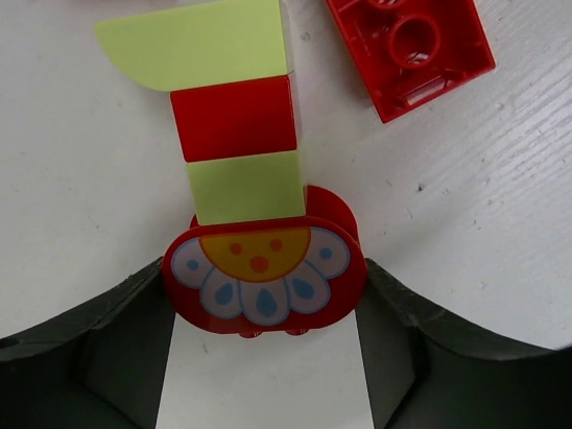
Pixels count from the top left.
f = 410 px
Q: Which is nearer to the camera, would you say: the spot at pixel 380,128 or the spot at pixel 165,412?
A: the spot at pixel 380,128
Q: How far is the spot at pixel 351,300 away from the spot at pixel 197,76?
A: 7.6 cm
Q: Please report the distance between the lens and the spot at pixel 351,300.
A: 12.2 cm
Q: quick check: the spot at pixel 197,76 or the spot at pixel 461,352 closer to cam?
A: the spot at pixel 461,352
